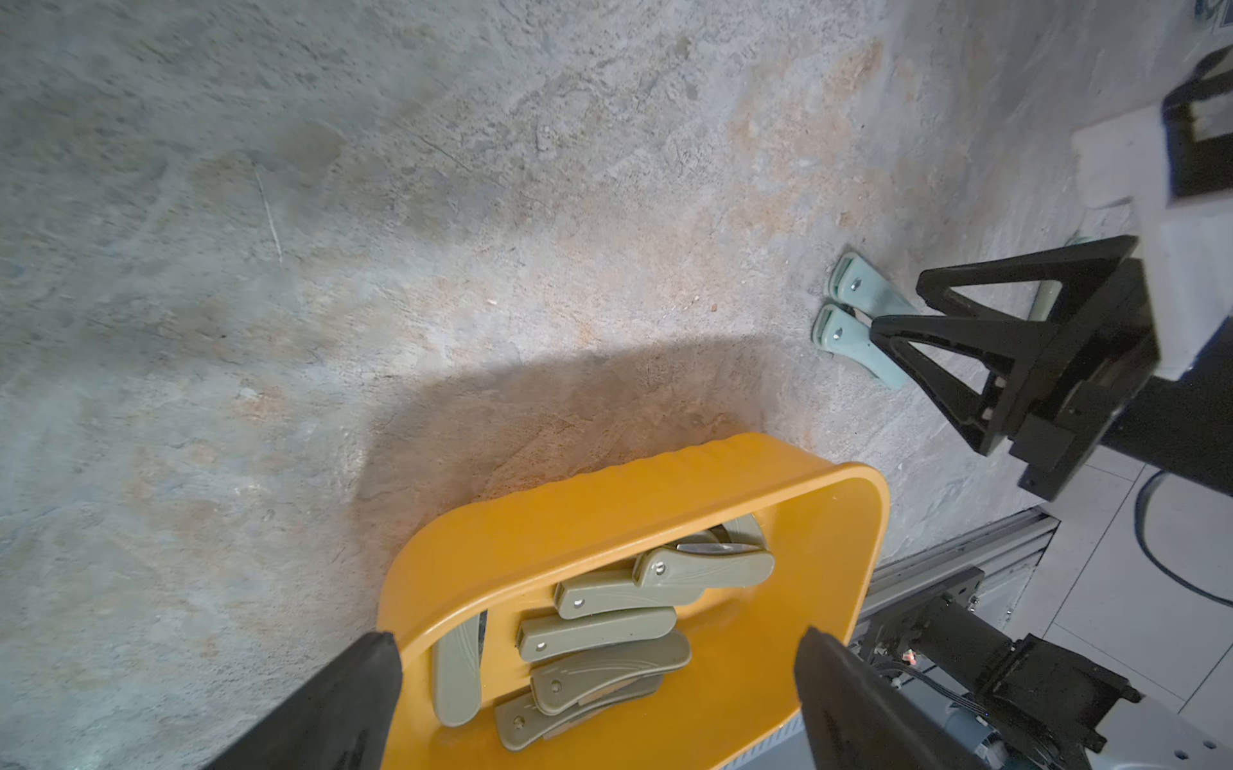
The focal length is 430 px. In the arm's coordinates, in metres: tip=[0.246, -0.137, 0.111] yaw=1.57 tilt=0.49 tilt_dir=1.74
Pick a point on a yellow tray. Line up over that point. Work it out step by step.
Yellow tray: pixel (490, 557)
Where the gripper would land: (487, 448)
Gap right in the image ≈ -0.012 m
Gap up in the image ≈ -0.012 m
Image right, in the arm's axes = (cos(yaw), sin(yaw)) = (cos(1.57), sin(1.57)) = (0.001, 1.000)
Image up, in the arm's axes = (-sin(yaw), cos(yaw)) = (-1.000, 0.001)
Move = gap right × image right + gap up × image up = -0.012 × (0.001, 1.000) + (-0.012) × (-1.000, 0.001) = (0.012, -0.012) m
Goal = tip + move = (0.246, -0.137) + (0.012, -0.012) = (0.258, -0.149) m
Length of the move = √(0.012² + (-0.012)²) = 0.017 m
Lined up already (within 0.02 m)? 0.017 < 0.02, so yes
